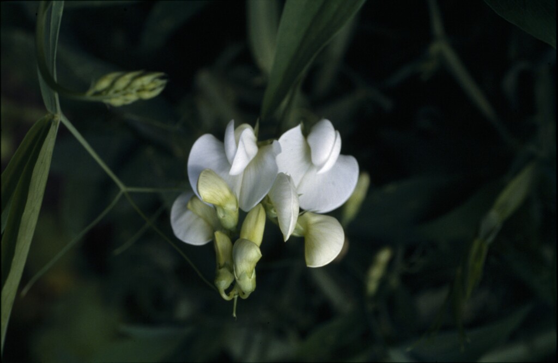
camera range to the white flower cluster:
182 millimeters
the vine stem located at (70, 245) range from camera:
205 millimeters
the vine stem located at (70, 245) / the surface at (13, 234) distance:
36 millimeters
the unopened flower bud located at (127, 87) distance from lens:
174 millimeters
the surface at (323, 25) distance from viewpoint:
182 millimeters
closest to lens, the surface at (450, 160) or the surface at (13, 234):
The surface at (13, 234)
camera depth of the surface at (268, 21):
239 millimeters
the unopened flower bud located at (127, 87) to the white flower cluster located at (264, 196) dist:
49 millimeters
